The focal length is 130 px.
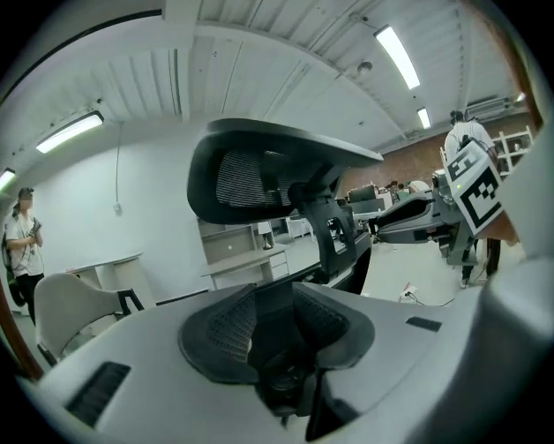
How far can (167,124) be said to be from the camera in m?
1.241

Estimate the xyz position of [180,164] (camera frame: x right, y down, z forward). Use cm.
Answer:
(-118.7, -70.4, 135.0)

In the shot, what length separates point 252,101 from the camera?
5.190ft

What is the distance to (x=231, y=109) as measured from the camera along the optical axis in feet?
5.327

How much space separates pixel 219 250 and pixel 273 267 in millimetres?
693

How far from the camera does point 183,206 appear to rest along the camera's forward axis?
4.470 feet

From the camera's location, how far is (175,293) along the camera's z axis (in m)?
1.230

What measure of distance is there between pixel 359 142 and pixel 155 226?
5.229 meters

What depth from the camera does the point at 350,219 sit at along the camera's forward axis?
2132mm

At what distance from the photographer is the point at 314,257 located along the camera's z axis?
2749 mm

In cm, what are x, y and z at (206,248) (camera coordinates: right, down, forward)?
(-82.5, 31.3, 144.8)

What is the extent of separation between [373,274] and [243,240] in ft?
6.398

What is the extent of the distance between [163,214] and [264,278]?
1469mm

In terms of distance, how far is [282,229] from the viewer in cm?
502.4

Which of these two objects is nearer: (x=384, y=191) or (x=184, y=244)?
(x=184, y=244)

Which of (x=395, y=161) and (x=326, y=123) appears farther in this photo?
(x=395, y=161)

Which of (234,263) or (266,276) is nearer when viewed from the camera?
(234,263)

